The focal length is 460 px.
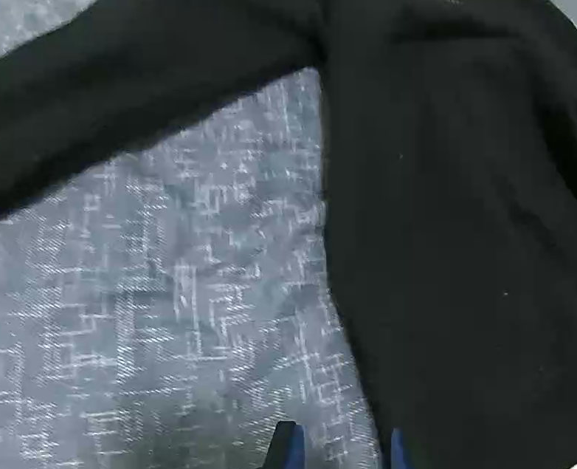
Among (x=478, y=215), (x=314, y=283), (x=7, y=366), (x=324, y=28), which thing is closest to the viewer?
(x=7, y=366)

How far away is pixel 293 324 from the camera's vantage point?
0.691 ft

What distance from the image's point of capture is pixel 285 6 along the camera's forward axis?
0.30 meters

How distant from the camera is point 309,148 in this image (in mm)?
263

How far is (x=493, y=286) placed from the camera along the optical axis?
24.4cm

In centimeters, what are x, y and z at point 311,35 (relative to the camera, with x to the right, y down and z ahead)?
(1.2, -14.0, 29.9)

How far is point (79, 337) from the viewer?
17.6 centimetres

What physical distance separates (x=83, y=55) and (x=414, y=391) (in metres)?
0.26

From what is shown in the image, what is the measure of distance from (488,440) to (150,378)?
16.4 cm

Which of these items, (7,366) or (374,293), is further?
(374,293)

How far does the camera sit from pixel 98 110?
229 mm

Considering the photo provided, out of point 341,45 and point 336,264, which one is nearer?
point 336,264

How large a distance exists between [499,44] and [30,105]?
36.5 cm

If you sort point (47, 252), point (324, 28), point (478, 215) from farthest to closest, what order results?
point (324, 28) → point (478, 215) → point (47, 252)

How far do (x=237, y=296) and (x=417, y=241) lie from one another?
10.6cm

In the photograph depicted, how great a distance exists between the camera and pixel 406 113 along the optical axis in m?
0.29

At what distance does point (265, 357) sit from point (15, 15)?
276 millimetres

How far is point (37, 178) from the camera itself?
202 millimetres

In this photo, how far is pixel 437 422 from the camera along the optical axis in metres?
0.20

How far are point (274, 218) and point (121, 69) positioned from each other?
129mm

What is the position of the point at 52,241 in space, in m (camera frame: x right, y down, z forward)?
(-0.109, -0.001, 0.192)

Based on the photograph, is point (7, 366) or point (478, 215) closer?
point (7, 366)

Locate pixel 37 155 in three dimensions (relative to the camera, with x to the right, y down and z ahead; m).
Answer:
(-0.127, -0.045, 0.206)
